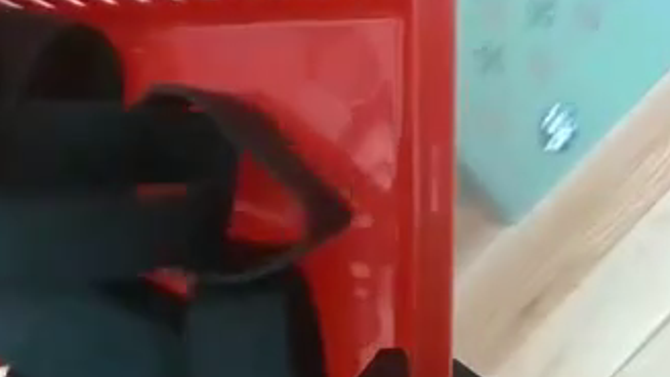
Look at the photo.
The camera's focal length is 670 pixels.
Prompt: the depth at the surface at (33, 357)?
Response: About 12.6 centimetres.

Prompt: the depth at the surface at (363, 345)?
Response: About 17.3 centimetres.

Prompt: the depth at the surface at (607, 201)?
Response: About 30.1 centimetres.

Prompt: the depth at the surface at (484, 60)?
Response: About 15.0 centimetres.

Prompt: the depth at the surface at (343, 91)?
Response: About 16.7 centimetres.

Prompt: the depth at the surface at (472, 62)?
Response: About 15.0 centimetres.

